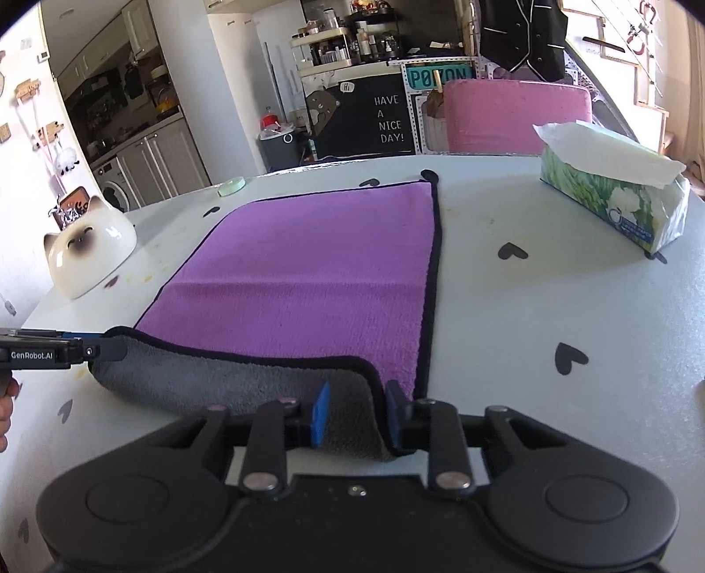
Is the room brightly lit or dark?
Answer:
Brightly lit
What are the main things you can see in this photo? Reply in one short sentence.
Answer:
A table with heart shapes on it holds a partly folded purple and grey cloth, a tissue box and a cat-shaped container, with black grippers in front and a pink chair and kitchen behind.
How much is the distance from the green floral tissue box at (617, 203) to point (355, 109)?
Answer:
About 175.3 centimeters apart.
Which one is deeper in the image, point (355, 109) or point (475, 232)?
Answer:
Point (355, 109), it's more distant.
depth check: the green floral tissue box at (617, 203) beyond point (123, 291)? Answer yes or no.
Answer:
no
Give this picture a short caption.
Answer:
Grippers folding a cloth on a table
